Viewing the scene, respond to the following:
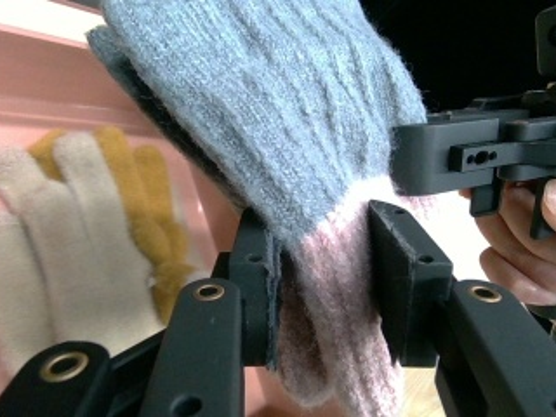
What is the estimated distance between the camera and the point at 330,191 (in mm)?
90

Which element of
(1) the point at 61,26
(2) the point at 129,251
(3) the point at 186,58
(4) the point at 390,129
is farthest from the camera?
(1) the point at 61,26

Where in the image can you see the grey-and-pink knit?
[270, 112]

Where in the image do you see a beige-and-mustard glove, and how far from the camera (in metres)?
(52, 242), 0.178 metres

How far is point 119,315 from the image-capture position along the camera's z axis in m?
0.18

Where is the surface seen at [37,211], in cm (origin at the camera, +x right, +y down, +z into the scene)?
(-11.6, 0.1, 18.4)

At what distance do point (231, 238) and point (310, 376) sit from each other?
0.604 feet

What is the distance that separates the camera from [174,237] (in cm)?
22.3

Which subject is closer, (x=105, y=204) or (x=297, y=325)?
(x=297, y=325)

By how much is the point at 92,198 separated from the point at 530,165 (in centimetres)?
20.3

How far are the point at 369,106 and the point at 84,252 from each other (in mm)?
147

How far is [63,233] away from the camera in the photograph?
0.595ft

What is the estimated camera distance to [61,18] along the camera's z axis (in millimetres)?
284

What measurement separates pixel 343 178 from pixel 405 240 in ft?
0.08

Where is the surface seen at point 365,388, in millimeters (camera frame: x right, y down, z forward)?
(20, 41, 85)

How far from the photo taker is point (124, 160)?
0.750 ft

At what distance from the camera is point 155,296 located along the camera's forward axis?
0.19 meters

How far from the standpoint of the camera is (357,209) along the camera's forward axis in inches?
3.70

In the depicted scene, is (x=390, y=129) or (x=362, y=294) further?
(x=390, y=129)
